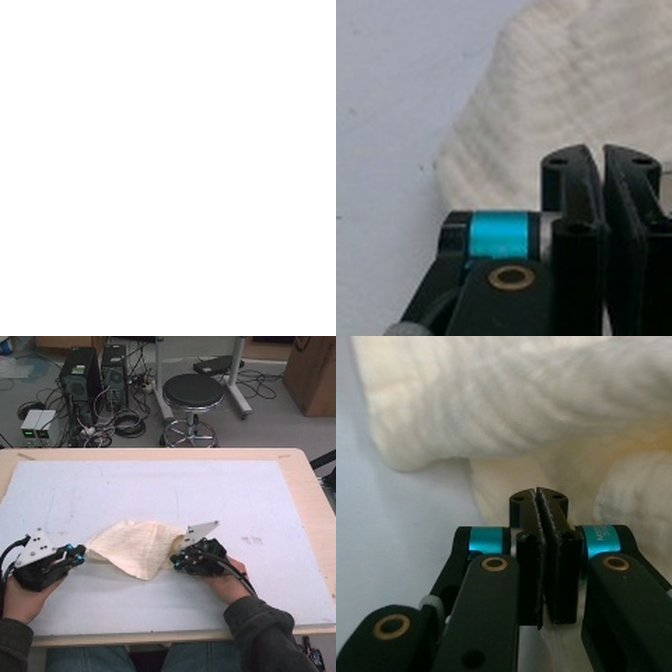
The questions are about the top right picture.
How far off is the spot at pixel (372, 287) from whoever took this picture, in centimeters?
approximately 19.3 centimeters
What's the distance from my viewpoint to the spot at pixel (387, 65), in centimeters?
approximately 29.3 centimeters
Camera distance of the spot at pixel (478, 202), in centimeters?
approximately 18.9 centimeters
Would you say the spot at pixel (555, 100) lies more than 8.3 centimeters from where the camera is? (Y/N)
Y
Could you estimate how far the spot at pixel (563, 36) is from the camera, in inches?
approximately 7.8 inches
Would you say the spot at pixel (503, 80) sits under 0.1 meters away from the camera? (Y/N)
N
